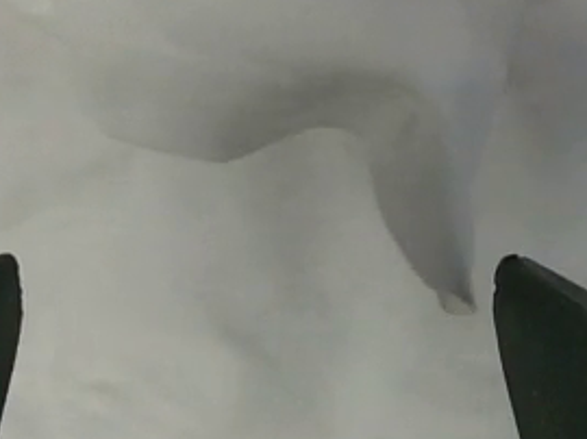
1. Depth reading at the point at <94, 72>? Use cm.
21.0
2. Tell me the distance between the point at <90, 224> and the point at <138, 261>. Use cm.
1.7
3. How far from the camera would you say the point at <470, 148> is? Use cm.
19.7
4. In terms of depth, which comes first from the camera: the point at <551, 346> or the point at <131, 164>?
point at <551, 346>
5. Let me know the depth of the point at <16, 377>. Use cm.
27.9
